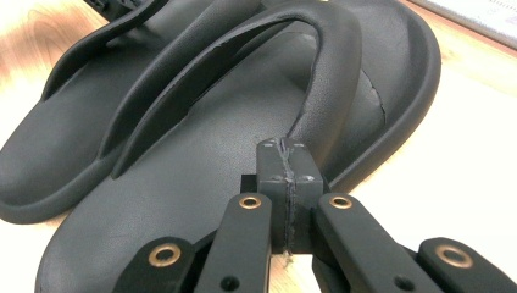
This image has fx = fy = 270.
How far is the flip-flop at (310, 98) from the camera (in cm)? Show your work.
Physical span ≈ 24.2 cm
Opposite edges: (90, 193), (436, 45)
Span in the image = sqrt((436 - 90)^2 + (193 - 45)^2) = 376 px
Distance = focal length * physical span / span in the image = 270 * 24.2 / 376 = 17.4 cm
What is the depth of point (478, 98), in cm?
16.7
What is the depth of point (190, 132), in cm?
17.9
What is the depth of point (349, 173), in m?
0.131
